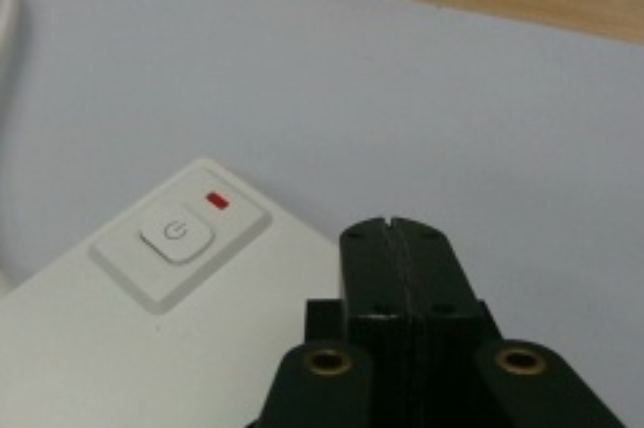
Measure the width of the power button from the image.
1) 1.3 cm
2) 2.6 cm
3) 5.4 cm
1
Quick one: depth of the power button?
1) 52.9 cm
2) 101.3 cm
3) 27.6 cm
4) 14.4 cm
4
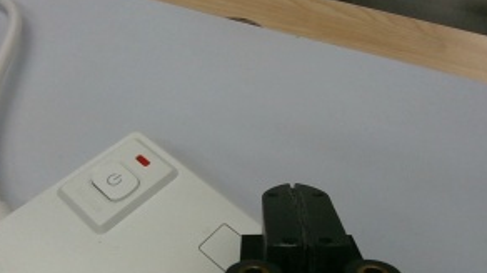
Quick one: depth of the power button at column 115, row 182?
1) 22.7 cm
2) 13.9 cm
3) 8.5 cm
4) 5.2 cm
2
